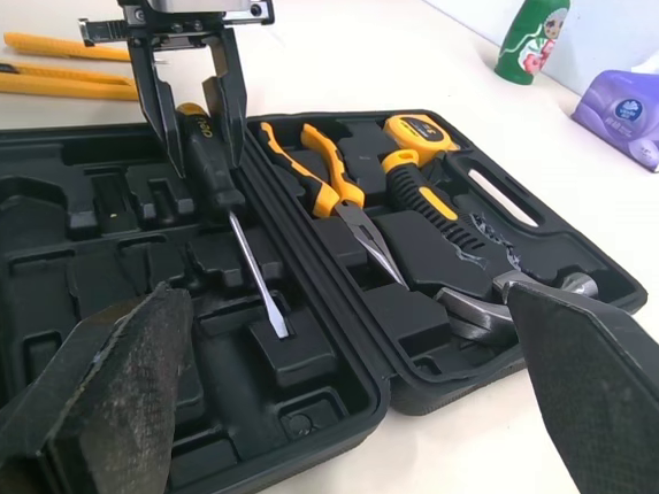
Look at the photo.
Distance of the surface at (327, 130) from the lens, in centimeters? about 34.7 centimeters
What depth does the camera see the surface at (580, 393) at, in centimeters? about 7.4 centimeters
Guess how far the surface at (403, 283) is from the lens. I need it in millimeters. about 234 millimeters
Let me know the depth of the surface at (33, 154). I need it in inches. about 9.9 inches
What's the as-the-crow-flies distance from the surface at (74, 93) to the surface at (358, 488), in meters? about 0.337 meters
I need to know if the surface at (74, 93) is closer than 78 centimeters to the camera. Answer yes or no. yes
